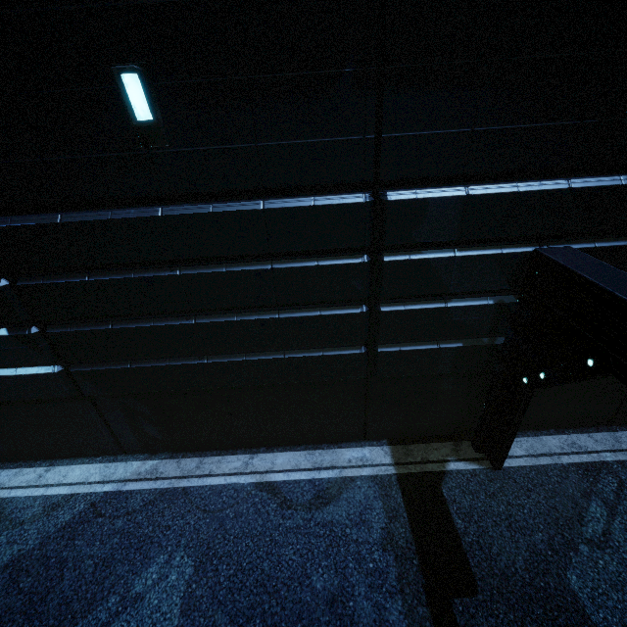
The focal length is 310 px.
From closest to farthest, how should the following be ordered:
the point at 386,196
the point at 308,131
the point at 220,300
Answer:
the point at 308,131 < the point at 386,196 < the point at 220,300

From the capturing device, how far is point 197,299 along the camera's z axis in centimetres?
536

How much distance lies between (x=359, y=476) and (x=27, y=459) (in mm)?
8218

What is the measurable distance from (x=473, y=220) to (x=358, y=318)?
2393 mm

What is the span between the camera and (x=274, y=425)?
7430 millimetres

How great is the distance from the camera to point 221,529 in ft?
20.7

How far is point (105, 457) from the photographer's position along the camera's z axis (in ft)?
25.9

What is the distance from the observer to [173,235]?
15.7 feet

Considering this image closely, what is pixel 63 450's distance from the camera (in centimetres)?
769

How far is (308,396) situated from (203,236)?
4021 millimetres

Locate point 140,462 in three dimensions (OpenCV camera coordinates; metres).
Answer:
(-4.25, 3.67, 7.70)

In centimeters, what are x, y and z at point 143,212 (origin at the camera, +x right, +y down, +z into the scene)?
(-251, -150, 463)

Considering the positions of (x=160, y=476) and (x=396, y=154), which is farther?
(x=160, y=476)

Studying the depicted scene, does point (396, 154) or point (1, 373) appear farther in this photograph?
point (1, 373)

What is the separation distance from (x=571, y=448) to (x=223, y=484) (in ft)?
26.7

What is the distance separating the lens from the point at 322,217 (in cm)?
469

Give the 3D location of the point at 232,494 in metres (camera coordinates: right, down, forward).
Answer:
(-1.78, 3.99, 6.91)

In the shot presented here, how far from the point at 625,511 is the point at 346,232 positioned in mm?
7738

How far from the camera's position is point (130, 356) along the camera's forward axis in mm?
5957

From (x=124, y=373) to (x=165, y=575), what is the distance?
3.77 m

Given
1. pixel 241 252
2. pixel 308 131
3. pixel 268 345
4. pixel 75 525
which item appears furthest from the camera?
pixel 75 525

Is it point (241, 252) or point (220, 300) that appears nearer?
point (241, 252)

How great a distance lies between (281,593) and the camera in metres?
5.41
